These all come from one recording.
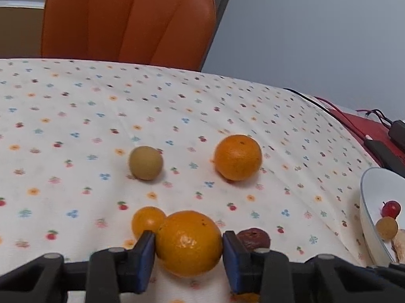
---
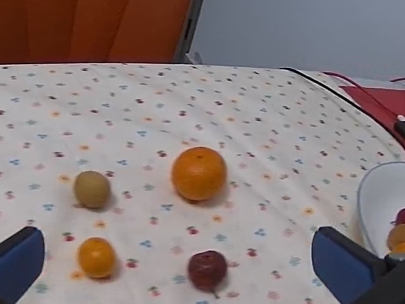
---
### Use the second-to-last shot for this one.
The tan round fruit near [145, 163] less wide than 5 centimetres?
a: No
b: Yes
b

